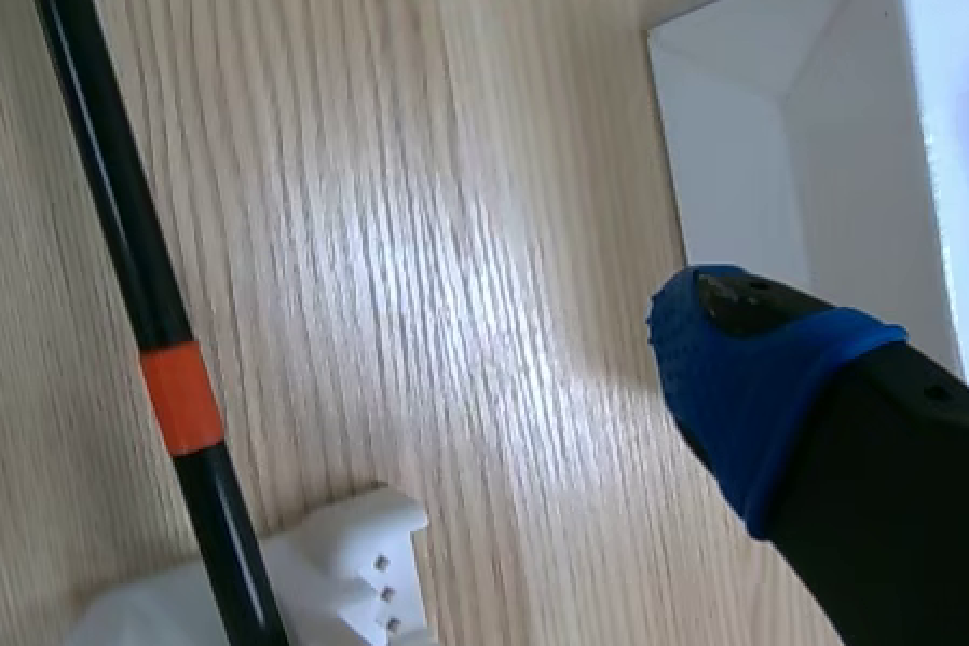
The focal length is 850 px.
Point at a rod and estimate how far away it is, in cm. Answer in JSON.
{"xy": [171, 364], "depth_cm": 16.7}
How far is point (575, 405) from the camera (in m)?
0.24
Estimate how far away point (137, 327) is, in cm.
16.8
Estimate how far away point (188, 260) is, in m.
0.20
